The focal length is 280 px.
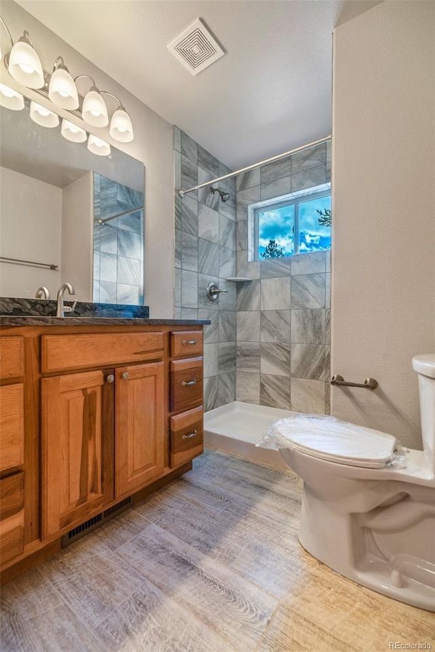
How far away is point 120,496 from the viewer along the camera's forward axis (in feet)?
3.92

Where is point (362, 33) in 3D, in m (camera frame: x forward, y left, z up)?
(1.34, -0.69, 1.40)

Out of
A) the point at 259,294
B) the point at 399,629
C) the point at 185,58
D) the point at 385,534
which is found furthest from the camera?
the point at 259,294

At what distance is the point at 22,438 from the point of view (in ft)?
2.95

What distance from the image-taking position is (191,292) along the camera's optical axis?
7.51 feet

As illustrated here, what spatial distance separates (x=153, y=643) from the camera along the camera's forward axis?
78 cm

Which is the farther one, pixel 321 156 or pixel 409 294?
pixel 321 156

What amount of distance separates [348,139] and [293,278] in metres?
1.19

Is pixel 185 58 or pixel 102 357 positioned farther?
pixel 185 58

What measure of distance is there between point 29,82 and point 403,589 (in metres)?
2.57

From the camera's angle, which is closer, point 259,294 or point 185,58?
point 185,58

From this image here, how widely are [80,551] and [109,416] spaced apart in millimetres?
515

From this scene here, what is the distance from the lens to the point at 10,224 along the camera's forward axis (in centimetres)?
134

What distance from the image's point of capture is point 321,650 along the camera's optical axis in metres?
0.76

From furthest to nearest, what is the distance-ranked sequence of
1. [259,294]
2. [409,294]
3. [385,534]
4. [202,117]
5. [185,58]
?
[259,294], [202,117], [185,58], [409,294], [385,534]

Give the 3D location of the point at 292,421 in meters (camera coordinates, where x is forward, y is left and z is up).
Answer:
(1.23, -0.33, -0.42)

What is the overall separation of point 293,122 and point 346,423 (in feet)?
7.09

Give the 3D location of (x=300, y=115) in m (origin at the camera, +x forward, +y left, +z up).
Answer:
(2.05, -0.61, 1.54)

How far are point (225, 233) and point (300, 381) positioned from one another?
153 centimetres

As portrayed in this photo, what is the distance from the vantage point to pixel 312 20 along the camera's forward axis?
1.41 meters

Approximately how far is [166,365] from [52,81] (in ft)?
4.98

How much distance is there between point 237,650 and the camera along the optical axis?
30.0 inches

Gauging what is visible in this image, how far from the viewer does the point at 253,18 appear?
1.40m
